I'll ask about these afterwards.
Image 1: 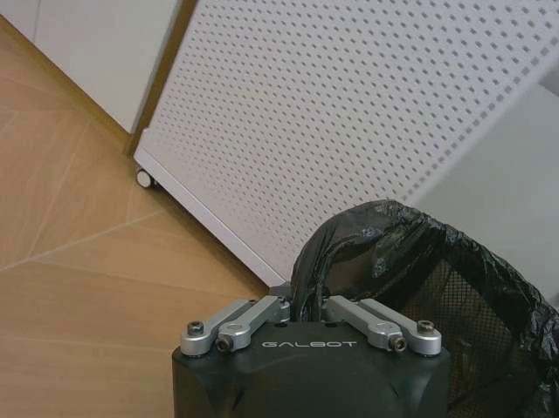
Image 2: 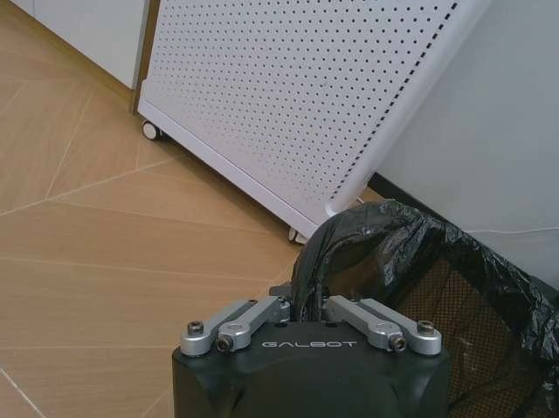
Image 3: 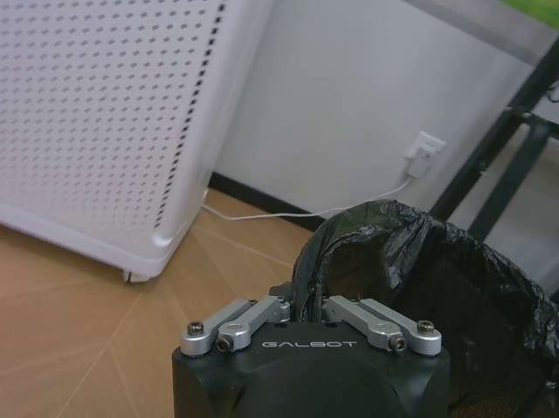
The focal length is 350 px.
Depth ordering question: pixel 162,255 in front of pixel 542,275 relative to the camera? yes
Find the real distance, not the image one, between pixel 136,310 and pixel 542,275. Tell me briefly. Best guess: 1247 mm.
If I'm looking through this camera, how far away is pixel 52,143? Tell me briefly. The camera is 520 mm from pixel 52,143.
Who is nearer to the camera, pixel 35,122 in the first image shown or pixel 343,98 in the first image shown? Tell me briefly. Pixel 343,98 in the first image shown is nearer the lens.
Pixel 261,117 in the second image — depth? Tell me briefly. I'd say 686 mm.
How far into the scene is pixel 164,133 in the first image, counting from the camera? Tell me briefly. Estimated at 759 mm.
